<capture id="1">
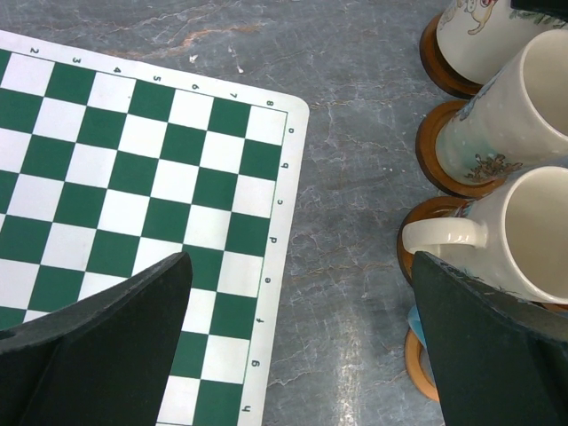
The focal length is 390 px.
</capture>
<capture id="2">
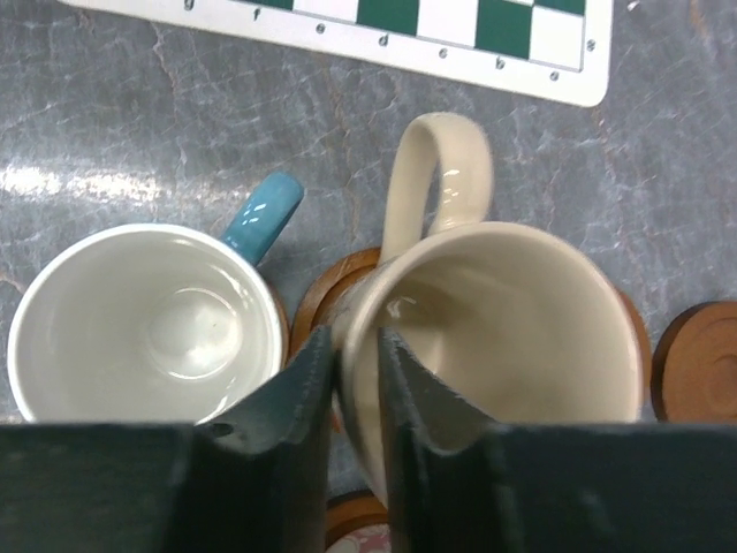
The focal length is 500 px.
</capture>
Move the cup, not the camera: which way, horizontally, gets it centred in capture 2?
right
